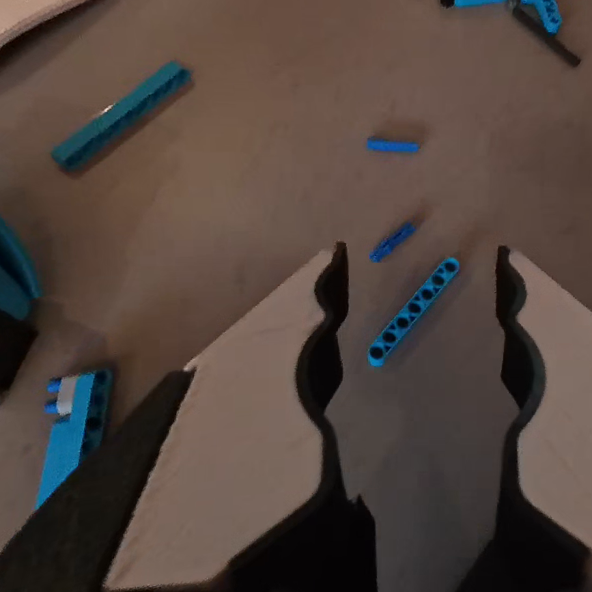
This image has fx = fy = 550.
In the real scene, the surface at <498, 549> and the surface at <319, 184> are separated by 168mm, point to point.
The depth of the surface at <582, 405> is 77mm.
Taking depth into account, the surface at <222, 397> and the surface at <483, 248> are 172mm apart.
